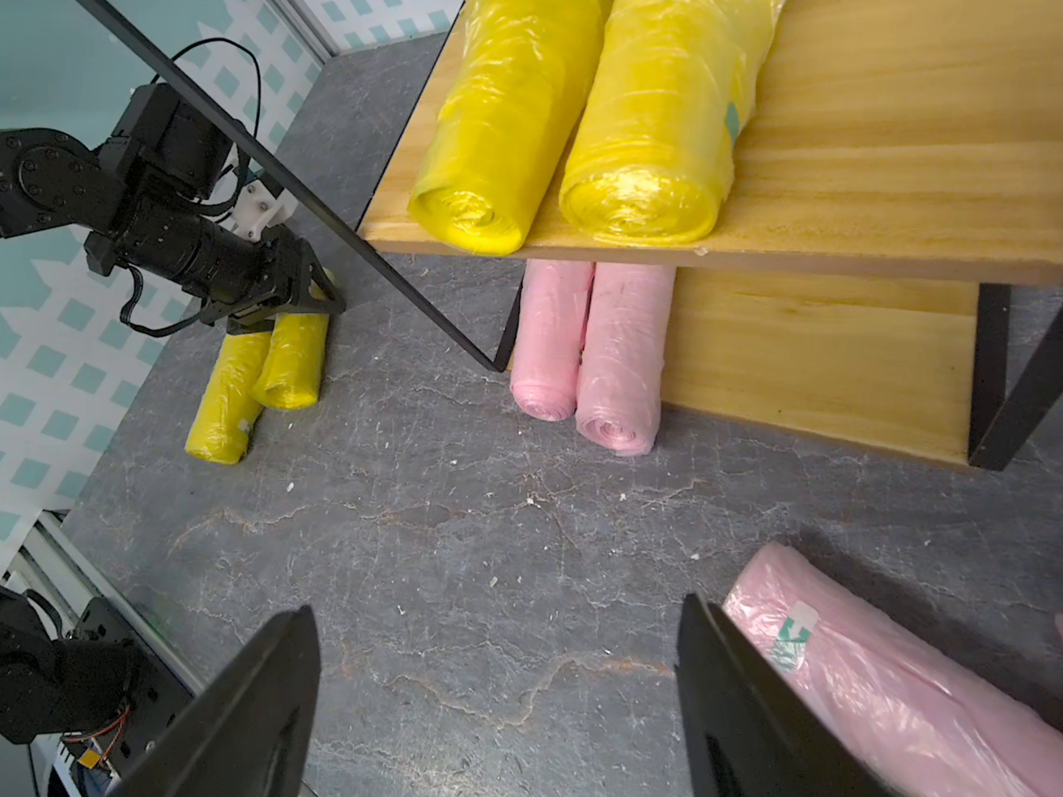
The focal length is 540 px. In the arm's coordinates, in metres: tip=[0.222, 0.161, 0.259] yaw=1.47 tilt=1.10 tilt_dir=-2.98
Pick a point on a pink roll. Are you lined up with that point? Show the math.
Pink roll: at (900, 698)
Going straight down, the gripper lands at: (713, 701)
Error right in the image ≈ 0.077 m
Error up in the image ≈ 0.000 m
Image right, in the arm's axes = (cos(yaw), sin(yaw)) = (cos(1.47), sin(1.47)) = (0.101, 0.995)
Image up, in the arm's axes = (-sin(yaw), cos(yaw)) = (-0.995, 0.101)
Move = error right × image right + error up × image up = 0.077 × (0.101, 0.995) + 0.000 × (-0.995, 0.101) = (0.008, 0.077) m
Goal = tip + move = (0.222, 0.161) + (0.008, 0.077) = (0.230, 0.238) m
Length of the move = √(0.008² + 0.077²) = 0.077 m
Lined up (within 0.02 m)? 0.077 ≥ 0.02, so no
